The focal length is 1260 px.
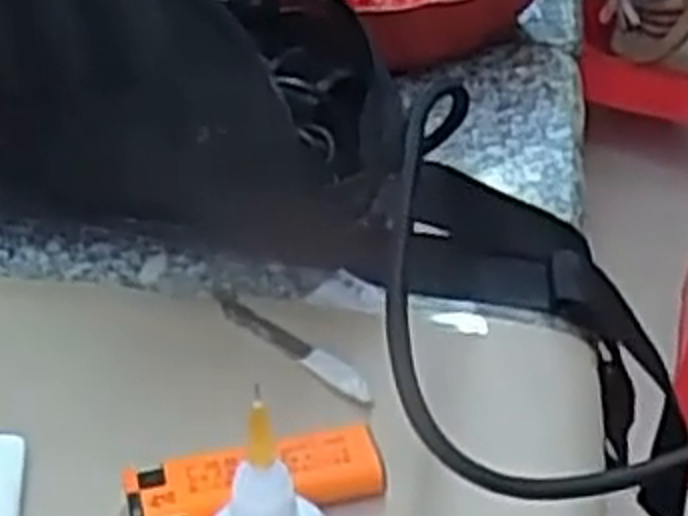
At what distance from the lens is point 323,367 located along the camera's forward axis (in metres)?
0.450

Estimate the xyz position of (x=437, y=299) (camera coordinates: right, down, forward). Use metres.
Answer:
(0.034, 0.015, 0.468)

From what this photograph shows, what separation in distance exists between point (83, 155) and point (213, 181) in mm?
60

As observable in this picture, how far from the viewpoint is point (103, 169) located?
50.3cm

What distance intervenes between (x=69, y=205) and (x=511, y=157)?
0.198 metres

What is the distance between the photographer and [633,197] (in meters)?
1.872

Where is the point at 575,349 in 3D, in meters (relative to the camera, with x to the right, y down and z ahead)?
(0.085, 0.033, 0.467)

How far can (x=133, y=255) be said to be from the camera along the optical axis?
513 mm

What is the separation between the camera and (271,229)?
19.09 inches

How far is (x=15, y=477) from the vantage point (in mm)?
397

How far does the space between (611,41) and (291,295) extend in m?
1.422

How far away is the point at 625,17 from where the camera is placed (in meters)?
1.761

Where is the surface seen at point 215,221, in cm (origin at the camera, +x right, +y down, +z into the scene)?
(-5.1, -1.5, 49.7)

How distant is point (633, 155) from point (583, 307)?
1473 millimetres

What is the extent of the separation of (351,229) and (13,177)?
151 mm

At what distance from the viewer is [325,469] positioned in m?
0.401

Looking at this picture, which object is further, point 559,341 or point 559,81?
point 559,81

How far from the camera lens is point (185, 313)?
1.579 feet

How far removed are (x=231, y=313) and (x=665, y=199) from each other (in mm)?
1511
